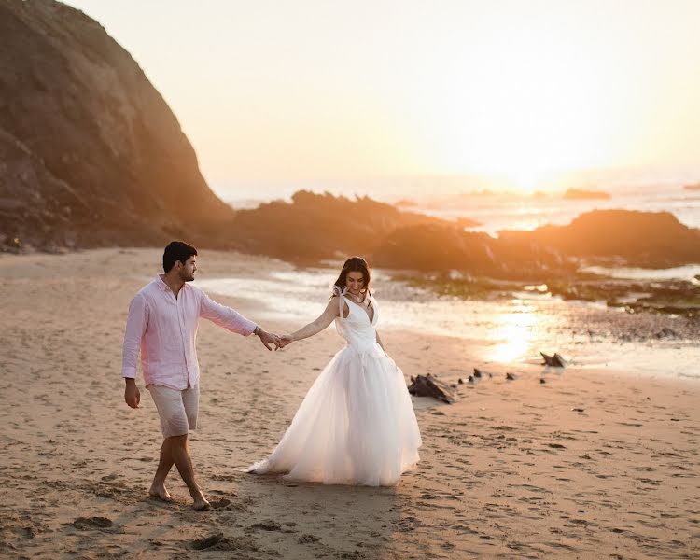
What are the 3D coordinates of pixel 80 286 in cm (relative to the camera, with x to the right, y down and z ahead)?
(-716, 16, 2217)

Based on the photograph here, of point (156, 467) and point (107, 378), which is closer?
point (156, 467)

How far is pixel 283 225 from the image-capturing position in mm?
40719

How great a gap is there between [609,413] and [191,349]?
6.52m

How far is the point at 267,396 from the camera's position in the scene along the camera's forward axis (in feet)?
38.2

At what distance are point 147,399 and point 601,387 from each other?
675 centimetres

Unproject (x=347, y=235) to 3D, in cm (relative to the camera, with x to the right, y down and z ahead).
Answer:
(-12, -221, 4150)

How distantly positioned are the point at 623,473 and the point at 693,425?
2659mm

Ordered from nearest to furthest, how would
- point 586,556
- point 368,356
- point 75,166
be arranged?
point 586,556, point 368,356, point 75,166

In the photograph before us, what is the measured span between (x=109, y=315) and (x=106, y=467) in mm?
10452

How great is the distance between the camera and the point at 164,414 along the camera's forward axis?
6.46m

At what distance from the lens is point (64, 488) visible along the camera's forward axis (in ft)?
23.0

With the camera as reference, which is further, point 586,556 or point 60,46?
point 60,46

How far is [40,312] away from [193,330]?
38.7ft

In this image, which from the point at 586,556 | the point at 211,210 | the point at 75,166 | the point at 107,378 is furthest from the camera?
the point at 211,210

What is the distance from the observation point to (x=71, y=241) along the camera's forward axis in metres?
32.3

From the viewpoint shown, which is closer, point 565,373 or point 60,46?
point 565,373

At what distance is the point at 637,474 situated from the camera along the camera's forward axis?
319 inches

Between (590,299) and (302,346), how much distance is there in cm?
1204

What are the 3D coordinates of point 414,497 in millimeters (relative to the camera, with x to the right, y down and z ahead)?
(565, 1898, 7266)

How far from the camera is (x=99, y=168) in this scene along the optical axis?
37.6 metres

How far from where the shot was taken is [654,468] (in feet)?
27.3

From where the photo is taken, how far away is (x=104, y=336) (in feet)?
49.5
